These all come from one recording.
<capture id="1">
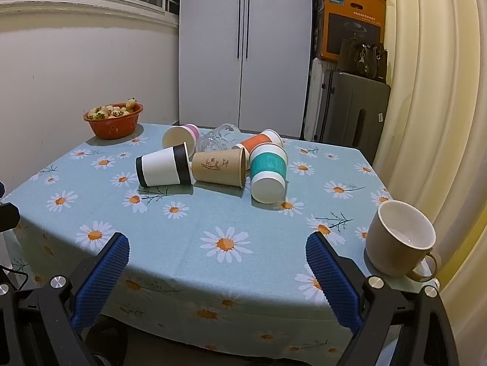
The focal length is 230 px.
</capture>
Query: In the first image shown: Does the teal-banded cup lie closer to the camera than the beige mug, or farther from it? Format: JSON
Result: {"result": "farther"}
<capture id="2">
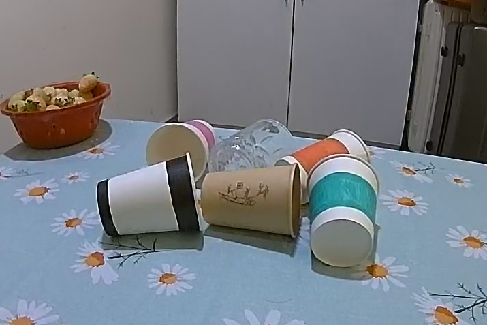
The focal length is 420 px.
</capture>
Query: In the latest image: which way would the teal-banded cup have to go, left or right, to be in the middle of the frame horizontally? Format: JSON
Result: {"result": "left"}
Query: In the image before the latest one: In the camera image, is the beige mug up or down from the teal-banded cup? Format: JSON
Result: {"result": "down"}
